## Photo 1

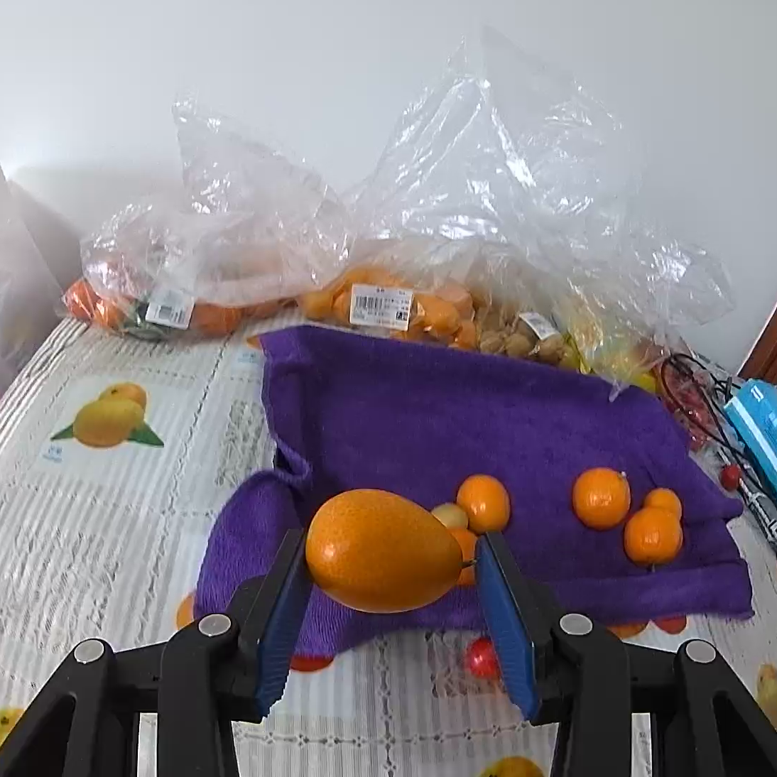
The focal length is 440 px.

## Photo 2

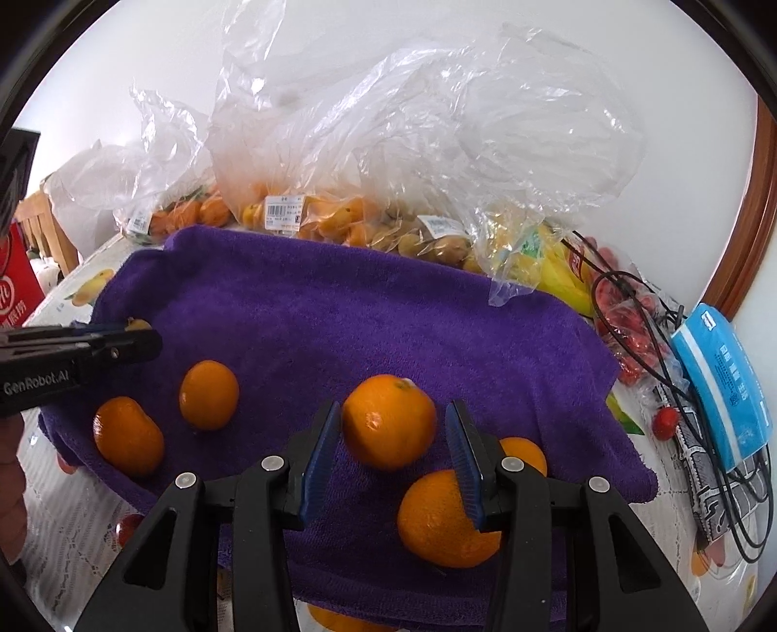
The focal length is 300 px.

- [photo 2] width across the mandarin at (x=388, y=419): 4 centimetres.
